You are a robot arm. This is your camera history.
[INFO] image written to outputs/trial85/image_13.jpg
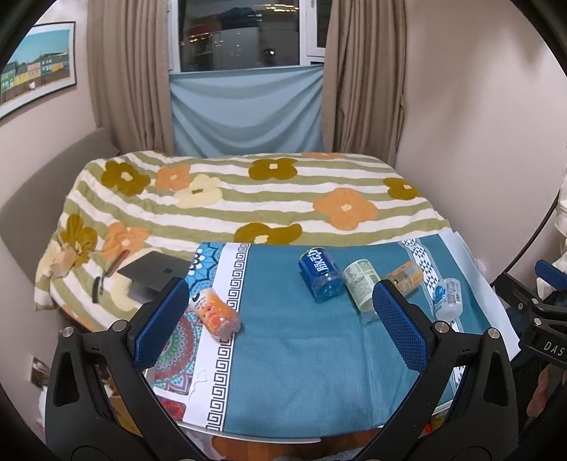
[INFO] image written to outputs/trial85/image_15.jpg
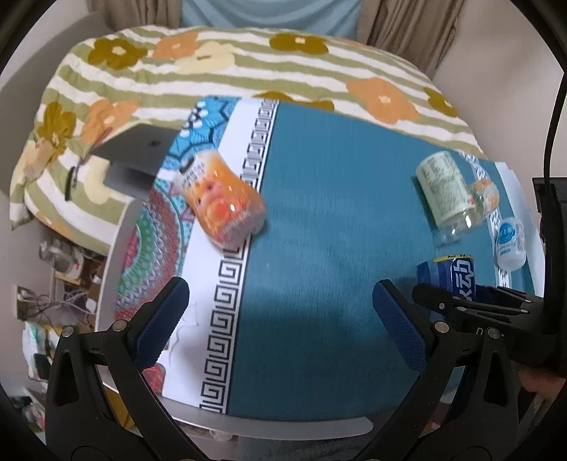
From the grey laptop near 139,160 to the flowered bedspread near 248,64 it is 0.550 metres.
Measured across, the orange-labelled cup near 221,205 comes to 0.052 metres.
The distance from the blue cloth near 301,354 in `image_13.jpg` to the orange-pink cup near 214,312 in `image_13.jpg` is 0.160 metres.
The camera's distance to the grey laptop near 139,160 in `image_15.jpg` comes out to 0.367 metres.
